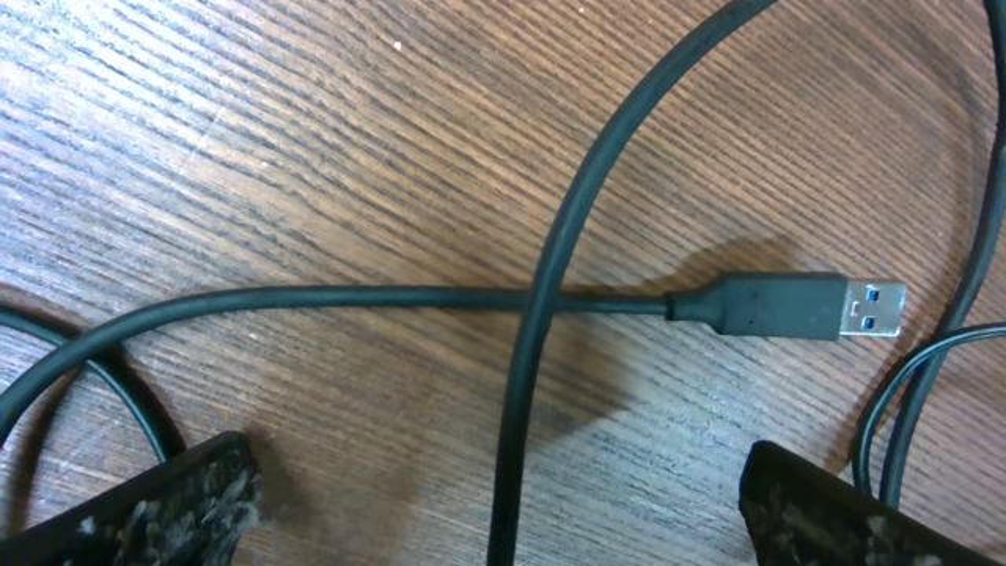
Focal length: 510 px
Tell me the actual length of the USB plug at [788, 305].
[A] 0.050 meters
[B] 0.033 meters
Answer: A
How far should the jaws open to grab the USB plug at [788, 305]?
Answer: 0.014 meters
